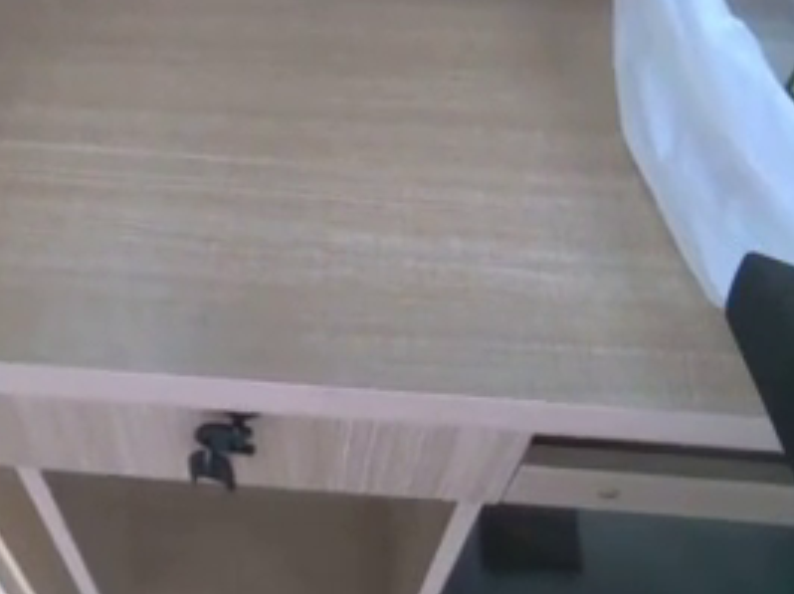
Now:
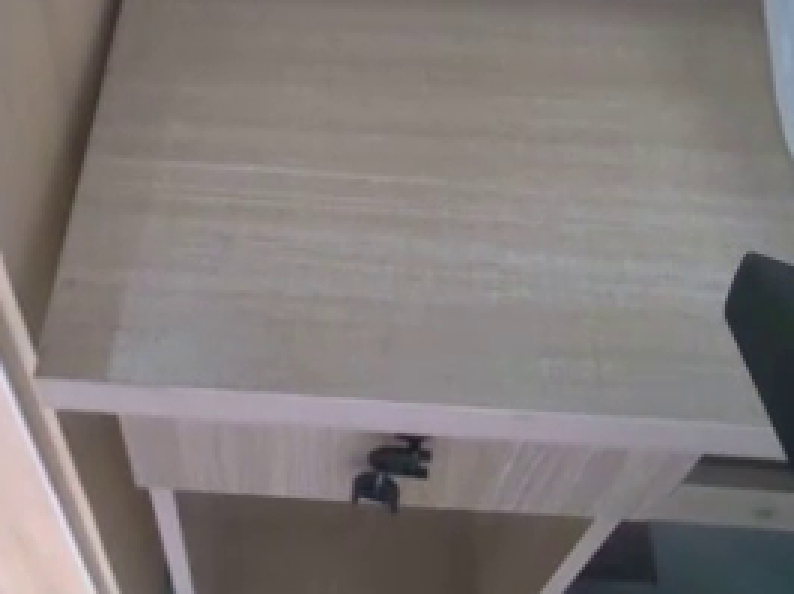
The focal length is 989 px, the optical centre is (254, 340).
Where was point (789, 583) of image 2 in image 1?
[714, 573]
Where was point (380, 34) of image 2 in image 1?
[236, 17]
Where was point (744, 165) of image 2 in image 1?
[584, 147]
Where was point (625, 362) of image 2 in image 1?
[440, 339]
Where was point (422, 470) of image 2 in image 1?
[249, 447]
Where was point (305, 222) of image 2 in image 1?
[139, 201]
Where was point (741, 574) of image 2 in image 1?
[667, 564]
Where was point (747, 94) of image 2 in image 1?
[596, 76]
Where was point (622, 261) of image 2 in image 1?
[449, 240]
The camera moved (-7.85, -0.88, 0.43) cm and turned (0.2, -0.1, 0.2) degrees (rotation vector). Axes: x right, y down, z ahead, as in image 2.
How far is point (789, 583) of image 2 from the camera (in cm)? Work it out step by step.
Same point in image 1: (714, 573)
Lens distortion: small
With the camera's turn undone = (714, 573) rotated by (-0.2, 0.1, -0.2) degrees = (717, 575)
Parallax in x = 717 - 789 = -72 px
Pixels from centre = 717 - 254 = 463 px
Depth = (focal length × move right - pixels from centre × move ahead) / parallax = (989 × (-7.85) - 463 × 0.43) / (-72) = (-7763.65 - 199.09) / (-72) = -7962.74 / (-72) = 110.6 cm
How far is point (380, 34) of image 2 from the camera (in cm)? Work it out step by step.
Same point in image 1: (236, 17)
Lens distortion: small
With the camera's turn undone = (236, 17) rotated by (-0.2, 0.1, -0.2) degrees = (237, 21)
Parallax in x = 237 - 380 = -143 px
Pixels from centre = 237 - 254 = -17 px
Depth = (focal length × move right - pixels from centre × move ahead) / parallax = (989 × (-7.85) - (-17) × 0.43) / (-143) = (-7763.65 - (-7.31)) / (-143) = -7756.34 / (-143) = 54.2 cm
